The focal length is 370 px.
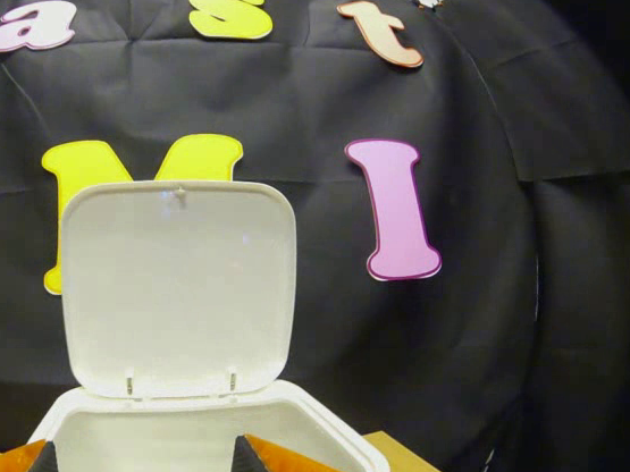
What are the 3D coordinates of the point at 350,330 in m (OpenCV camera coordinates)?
(0.070, 0.181, 0.628)

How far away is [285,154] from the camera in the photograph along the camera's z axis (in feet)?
2.130

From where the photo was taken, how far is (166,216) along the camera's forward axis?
9.39 inches

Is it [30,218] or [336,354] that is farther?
[336,354]

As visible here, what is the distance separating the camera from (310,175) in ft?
2.148

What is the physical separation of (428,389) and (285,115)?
2.064ft

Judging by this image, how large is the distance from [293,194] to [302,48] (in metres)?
0.433

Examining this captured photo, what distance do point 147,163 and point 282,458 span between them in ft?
1.781

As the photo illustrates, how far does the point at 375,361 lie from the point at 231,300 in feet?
1.463

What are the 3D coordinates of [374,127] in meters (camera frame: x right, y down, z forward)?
(0.139, -0.245, 0.715)

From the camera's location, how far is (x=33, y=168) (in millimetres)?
454

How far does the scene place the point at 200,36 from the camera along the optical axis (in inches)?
25.45

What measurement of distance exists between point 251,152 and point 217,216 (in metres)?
0.394

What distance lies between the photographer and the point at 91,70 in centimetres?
53.1

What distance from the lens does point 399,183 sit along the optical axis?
67.9 centimetres

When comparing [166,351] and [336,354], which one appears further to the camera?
[336,354]

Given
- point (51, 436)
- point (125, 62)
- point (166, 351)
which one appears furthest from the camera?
point (125, 62)

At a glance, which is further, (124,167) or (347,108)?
(347,108)

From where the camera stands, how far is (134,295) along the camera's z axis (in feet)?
0.764

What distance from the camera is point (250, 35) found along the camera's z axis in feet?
2.279

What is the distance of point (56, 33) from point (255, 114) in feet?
1.522

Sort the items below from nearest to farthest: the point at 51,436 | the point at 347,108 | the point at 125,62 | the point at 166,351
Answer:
1. the point at 51,436
2. the point at 166,351
3. the point at 125,62
4. the point at 347,108

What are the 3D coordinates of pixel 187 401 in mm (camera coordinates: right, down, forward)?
(-92, 148, 246)
